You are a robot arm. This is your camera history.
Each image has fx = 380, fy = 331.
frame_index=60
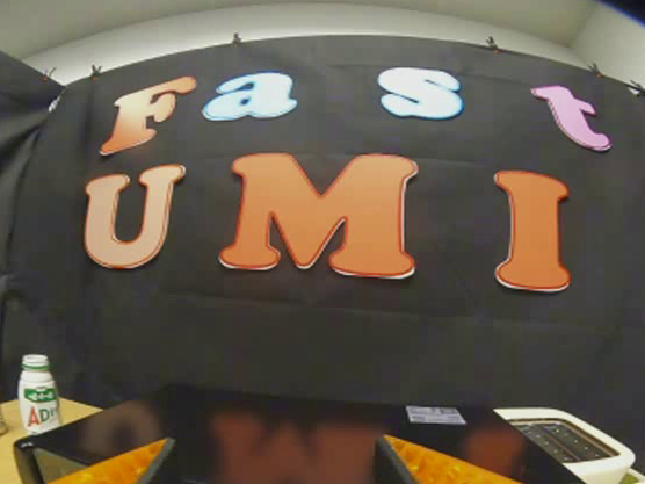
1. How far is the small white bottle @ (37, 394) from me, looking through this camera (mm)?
390 mm
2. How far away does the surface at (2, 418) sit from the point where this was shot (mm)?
414 mm
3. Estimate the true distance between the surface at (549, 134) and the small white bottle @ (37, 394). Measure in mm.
1166 mm
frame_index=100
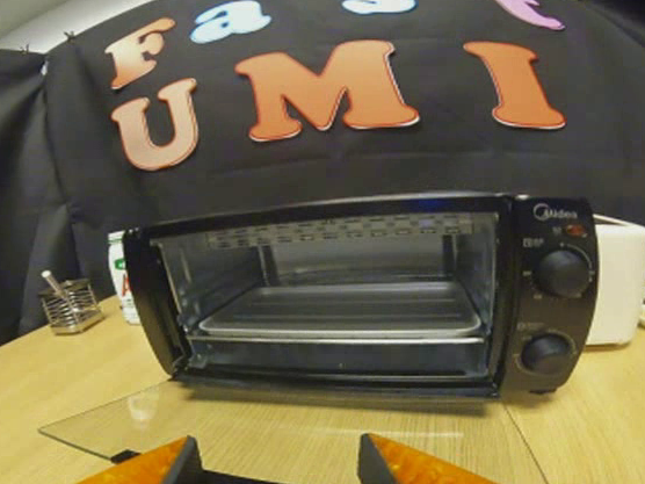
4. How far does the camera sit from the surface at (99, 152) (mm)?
1008 mm
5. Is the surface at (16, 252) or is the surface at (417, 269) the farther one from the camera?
the surface at (16, 252)
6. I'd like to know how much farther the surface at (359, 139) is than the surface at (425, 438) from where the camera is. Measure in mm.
569 mm
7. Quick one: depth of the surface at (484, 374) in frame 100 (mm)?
252 mm
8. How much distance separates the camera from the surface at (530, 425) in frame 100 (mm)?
225 mm
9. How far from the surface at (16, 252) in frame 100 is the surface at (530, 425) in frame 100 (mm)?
1339 mm
